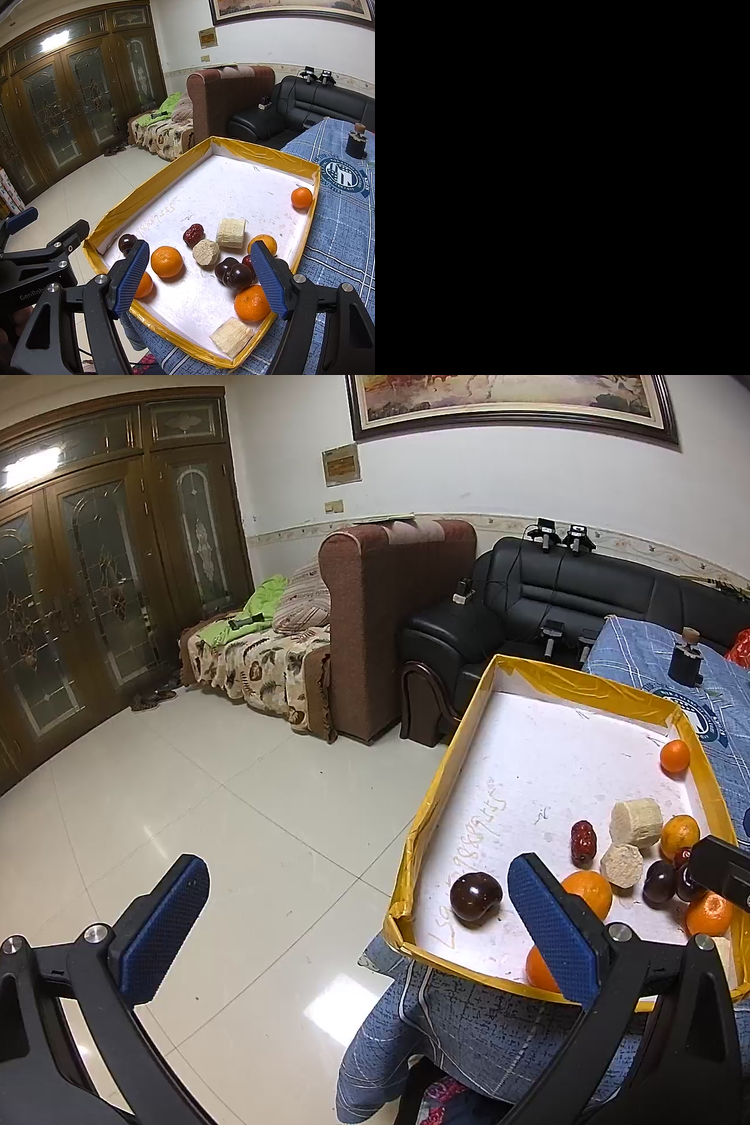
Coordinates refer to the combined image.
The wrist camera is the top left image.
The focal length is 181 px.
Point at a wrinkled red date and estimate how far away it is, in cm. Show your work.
Position in the image: (193, 234)
Edge pixels: (185, 242), (202, 226)
Size in the image = sqrt((202 - 185)^2 + (242 - 226)^2) = 23 px
Actual size ≈ 3.0 cm
Distance from the camera = focal length * actual size / size in the image = 181 * 3.0 / 23 = 23.6 cm
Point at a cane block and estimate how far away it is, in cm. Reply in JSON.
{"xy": [232, 335], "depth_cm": 11.6}
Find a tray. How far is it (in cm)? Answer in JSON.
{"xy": [147, 187], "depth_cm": 27.7}
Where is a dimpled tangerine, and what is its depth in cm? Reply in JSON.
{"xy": [166, 261], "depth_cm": 18.2}
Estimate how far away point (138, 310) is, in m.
0.139
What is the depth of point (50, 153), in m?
1.982
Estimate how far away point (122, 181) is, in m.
1.836
